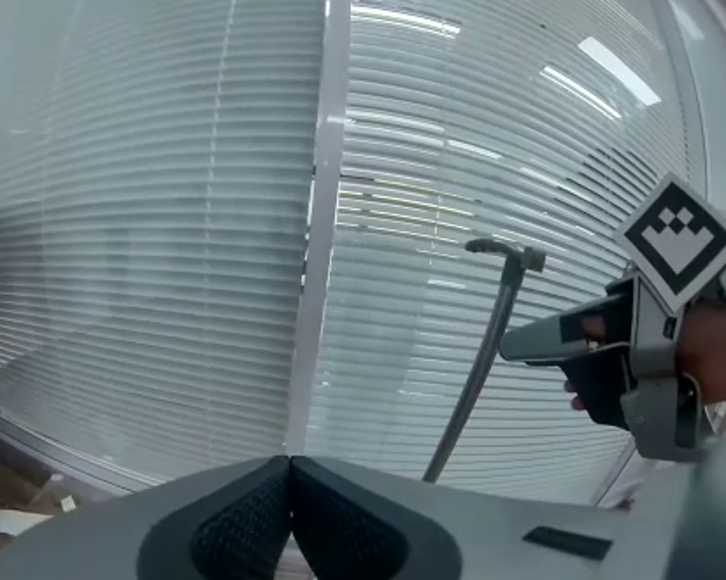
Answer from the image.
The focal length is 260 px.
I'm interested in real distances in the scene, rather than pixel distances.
distance the spot at pixel (x=181, y=438) to the spot at pixel (x=100, y=288) - 13.1 inches
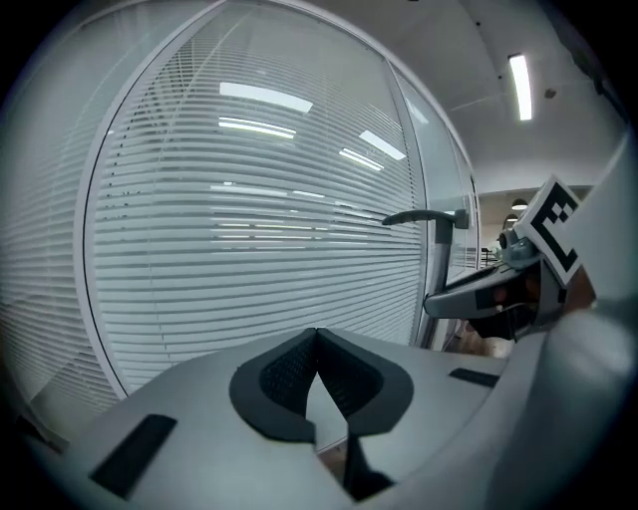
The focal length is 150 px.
distance the spot at pixel (x=399, y=139) to the spot at pixel (x=342, y=383) - 33.0 inches
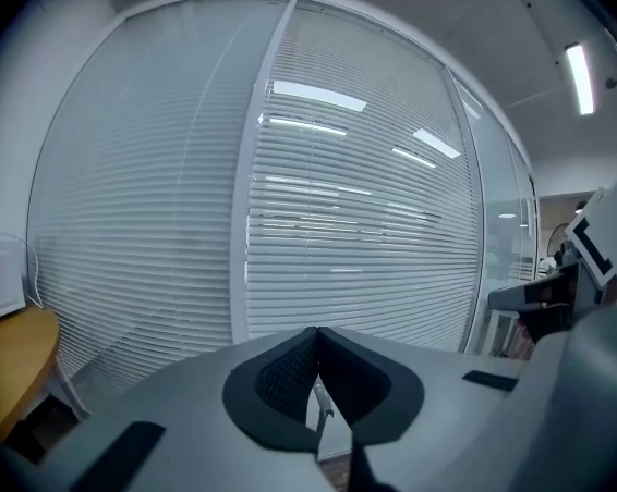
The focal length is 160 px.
distance the spot at pixel (x=421, y=148) to the spot at pixel (x=398, y=143) - 4.5 inches
